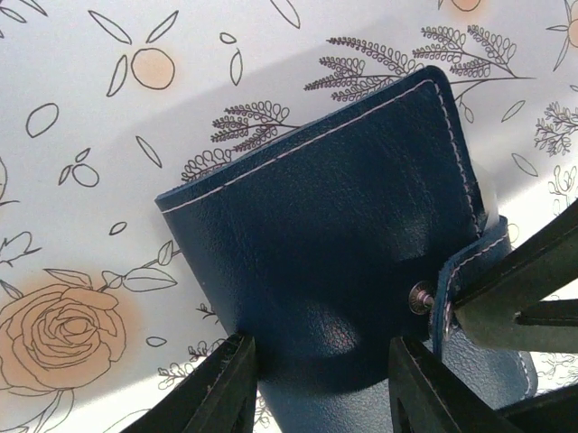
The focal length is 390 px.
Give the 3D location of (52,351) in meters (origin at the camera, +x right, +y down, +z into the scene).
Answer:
(-0.055, 0.031, 0.094)

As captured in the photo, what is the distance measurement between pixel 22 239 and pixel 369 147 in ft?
0.26

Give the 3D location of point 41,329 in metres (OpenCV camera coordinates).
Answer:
(-0.056, 0.026, 0.093)

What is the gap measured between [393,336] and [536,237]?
4.1 centimetres

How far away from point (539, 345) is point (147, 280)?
0.10 meters

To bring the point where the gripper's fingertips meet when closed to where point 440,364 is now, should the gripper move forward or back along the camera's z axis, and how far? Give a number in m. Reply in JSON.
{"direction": "back", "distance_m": 0.023}

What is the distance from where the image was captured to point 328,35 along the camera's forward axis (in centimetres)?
10.0

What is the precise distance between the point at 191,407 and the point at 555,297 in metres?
0.14

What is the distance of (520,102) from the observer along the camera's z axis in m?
0.12

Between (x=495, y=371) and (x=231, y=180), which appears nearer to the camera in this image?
(x=231, y=180)

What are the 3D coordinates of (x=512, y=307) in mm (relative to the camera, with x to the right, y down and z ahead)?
(54, 22, 90)

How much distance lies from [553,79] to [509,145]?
0.089ft

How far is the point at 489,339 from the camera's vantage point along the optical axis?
0.10 m

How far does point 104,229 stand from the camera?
0.305ft

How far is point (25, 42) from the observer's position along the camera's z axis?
0.08 metres

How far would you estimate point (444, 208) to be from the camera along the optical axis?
0.09 m

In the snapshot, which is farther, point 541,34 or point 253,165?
point 541,34

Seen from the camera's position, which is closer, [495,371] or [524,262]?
[524,262]

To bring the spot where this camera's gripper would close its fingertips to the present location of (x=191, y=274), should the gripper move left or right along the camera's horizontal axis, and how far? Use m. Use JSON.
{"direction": "left", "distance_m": 0.033}

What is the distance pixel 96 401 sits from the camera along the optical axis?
99mm

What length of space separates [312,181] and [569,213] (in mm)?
56

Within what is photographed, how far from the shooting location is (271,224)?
0.282 ft

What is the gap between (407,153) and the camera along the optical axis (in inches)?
3.53

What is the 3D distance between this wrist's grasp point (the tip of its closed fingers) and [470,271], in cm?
4.3

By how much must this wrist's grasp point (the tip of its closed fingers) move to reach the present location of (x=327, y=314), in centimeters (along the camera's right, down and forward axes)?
(0.0, -1.1, -0.2)
